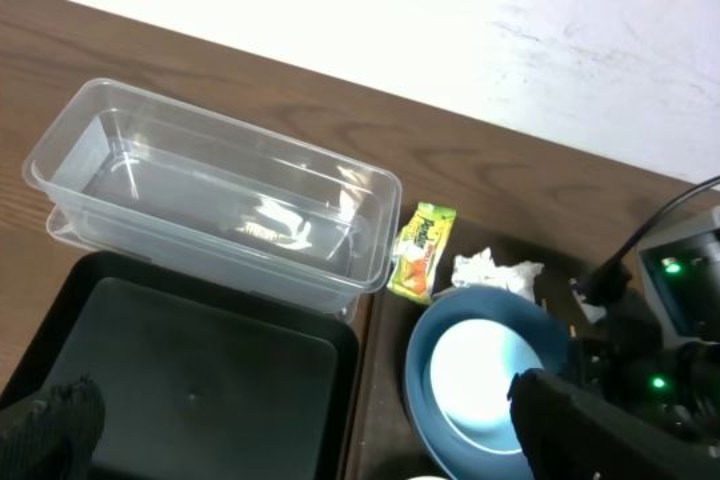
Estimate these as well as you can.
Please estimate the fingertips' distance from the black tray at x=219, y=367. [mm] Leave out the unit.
328

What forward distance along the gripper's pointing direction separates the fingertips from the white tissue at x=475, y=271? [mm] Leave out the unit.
350

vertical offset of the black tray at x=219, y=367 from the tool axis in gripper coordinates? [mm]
down by 211

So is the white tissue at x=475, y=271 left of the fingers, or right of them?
right

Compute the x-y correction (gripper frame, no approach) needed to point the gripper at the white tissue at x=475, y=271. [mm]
right by 192, then down by 172

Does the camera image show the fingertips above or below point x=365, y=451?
above

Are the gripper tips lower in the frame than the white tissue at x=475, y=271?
yes

